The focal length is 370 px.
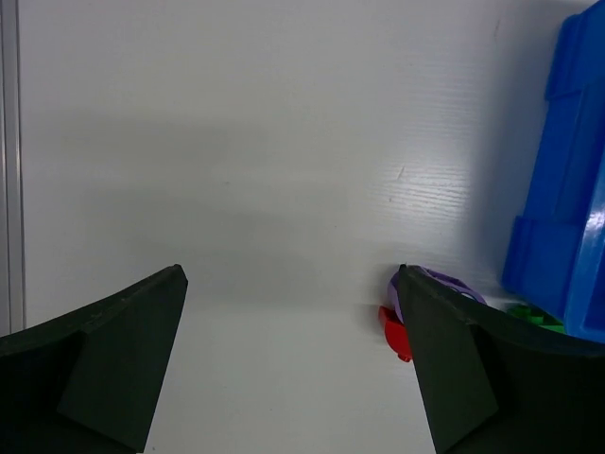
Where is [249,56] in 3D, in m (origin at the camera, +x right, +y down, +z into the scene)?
(-0.040, -0.121, 0.260)

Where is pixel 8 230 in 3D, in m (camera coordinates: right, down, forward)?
(-0.234, 0.002, 0.288)

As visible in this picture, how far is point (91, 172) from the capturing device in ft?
0.912

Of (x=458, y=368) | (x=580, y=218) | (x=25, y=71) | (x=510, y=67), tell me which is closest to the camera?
(x=458, y=368)

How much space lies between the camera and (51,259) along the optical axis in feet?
0.949

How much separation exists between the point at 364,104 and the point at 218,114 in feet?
0.342

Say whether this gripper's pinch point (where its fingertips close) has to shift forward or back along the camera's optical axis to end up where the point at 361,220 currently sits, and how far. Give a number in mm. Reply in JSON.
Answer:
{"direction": "forward", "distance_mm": 121}

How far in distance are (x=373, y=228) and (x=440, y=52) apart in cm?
12.9

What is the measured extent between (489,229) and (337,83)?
0.150 meters

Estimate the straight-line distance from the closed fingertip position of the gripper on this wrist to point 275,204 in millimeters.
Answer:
129

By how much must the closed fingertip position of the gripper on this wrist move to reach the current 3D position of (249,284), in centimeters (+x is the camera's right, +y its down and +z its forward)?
(-3.6, 2.5, 13.2)

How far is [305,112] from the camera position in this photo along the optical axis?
263 mm

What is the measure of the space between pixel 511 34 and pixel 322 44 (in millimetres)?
128

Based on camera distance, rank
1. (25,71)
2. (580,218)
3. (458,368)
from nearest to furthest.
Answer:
(458,368) < (580,218) < (25,71)

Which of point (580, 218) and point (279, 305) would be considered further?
point (279, 305)

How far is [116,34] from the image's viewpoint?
0.865 feet

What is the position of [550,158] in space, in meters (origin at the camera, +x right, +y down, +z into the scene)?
(0.157, -0.044, 0.236)

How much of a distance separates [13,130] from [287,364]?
0.275 meters

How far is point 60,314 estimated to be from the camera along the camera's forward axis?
29.5cm

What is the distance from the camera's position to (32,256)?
29.0 centimetres

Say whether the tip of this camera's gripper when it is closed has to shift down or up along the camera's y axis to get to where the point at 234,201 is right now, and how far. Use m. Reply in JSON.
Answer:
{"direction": "up", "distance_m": 0.037}

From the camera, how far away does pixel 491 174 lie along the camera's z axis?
26.0 cm

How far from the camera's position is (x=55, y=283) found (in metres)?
0.292

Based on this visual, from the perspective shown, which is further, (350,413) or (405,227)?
(350,413)

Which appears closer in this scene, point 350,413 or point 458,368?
point 458,368

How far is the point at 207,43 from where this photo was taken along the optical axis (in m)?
0.261

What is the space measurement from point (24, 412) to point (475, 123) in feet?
0.905
